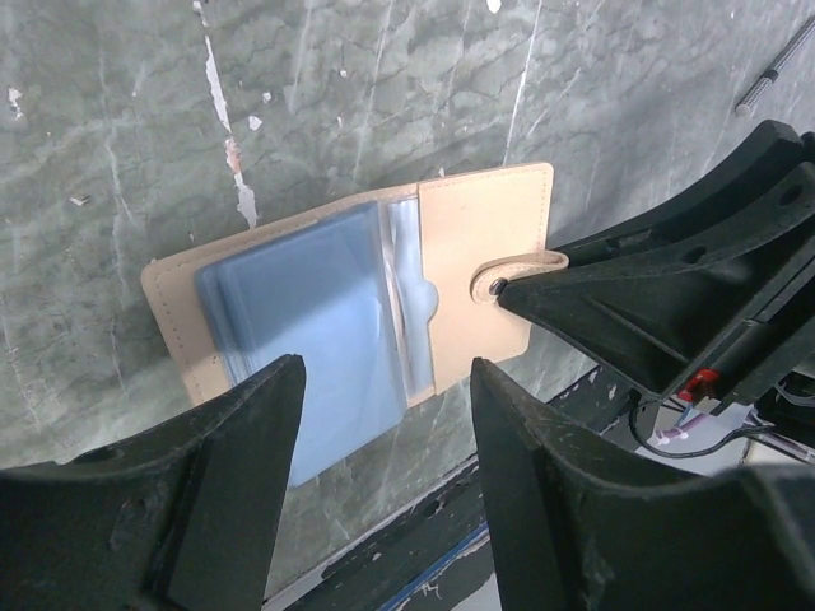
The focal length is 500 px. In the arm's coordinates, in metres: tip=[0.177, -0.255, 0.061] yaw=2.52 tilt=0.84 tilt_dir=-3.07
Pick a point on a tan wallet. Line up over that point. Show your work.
Tan wallet: pixel (484, 267)
Going straight down, the gripper lands at: (334, 327)
Gap right in the image ~ 0.076 m
Gap up in the image ~ 0.008 m
Image right, in the arm's axes = (cos(yaw), sin(yaw)) = (cos(2.52), sin(2.52)) = (-0.813, 0.582)
Image up, in the arm's axes = (-sin(yaw), cos(yaw)) = (-0.582, -0.813)
Move = gap right * image right + gap up * image up = 0.076 * (-0.813, 0.582) + 0.008 * (-0.582, -0.813) = (-0.066, 0.038) m
Goal = tip + move = (0.177, -0.255) + (-0.066, 0.038) = (0.111, -0.217) m
Distance to move = sqrt((-0.066)**2 + 0.038**2) = 0.076 m
Lined up already (within 0.02 m)? 0.076 >= 0.02, so no
